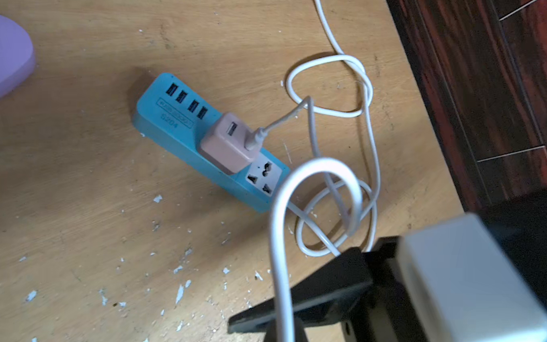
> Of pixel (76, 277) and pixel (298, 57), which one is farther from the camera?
pixel (298, 57)
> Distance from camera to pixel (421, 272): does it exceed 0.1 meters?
Nope.
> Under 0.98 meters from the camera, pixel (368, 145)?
Yep.
